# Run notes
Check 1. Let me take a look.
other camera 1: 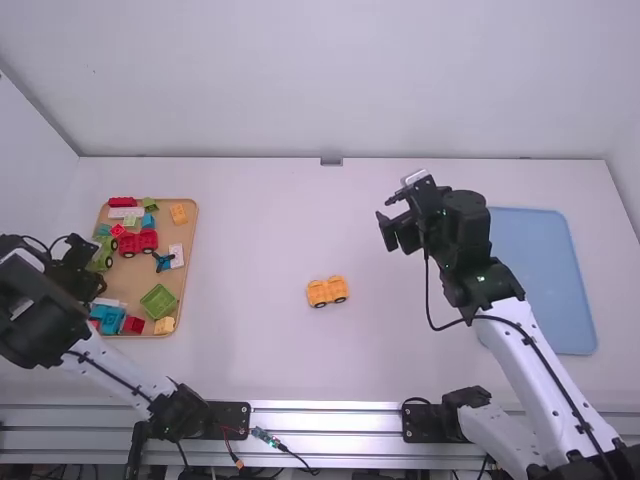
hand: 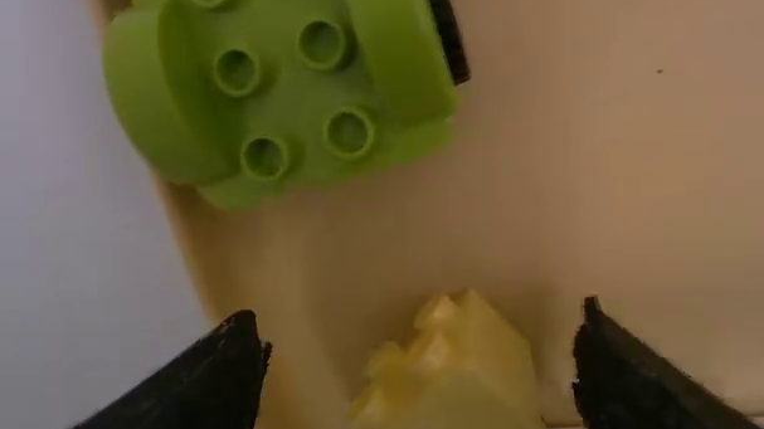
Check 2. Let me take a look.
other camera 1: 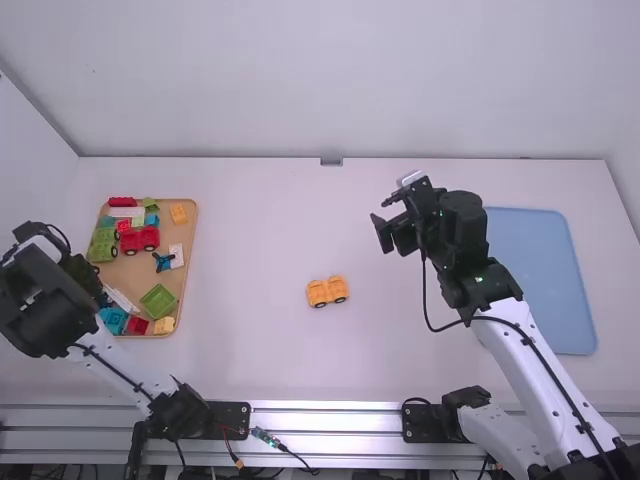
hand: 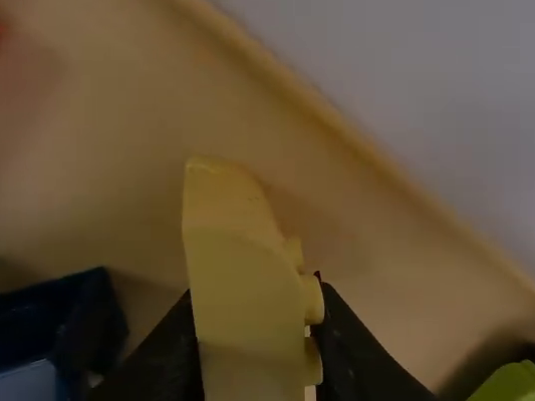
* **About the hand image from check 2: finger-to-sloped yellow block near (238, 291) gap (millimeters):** 27
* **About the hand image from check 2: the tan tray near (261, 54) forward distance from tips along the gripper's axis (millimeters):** 9
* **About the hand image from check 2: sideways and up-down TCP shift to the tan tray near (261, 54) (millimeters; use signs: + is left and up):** -1, 58
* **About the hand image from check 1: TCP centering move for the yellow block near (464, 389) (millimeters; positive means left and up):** -9, -5
